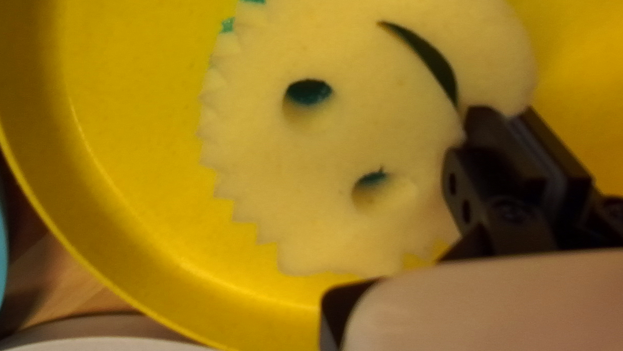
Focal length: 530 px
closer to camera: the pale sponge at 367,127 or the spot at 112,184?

the pale sponge at 367,127

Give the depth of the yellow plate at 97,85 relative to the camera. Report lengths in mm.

approximately 178 mm

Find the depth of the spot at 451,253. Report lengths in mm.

approximately 109 mm

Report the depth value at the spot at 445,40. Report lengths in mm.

approximately 138 mm

